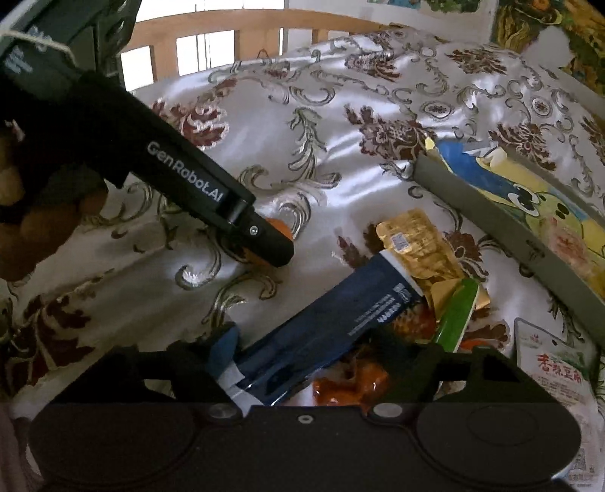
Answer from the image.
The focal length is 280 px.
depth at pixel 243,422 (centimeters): 5.1
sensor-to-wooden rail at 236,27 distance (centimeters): 41.0
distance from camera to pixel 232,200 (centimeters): 10.1
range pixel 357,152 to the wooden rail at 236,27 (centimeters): 41.1
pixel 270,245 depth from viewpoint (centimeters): 15.2
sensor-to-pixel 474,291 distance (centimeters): 17.7
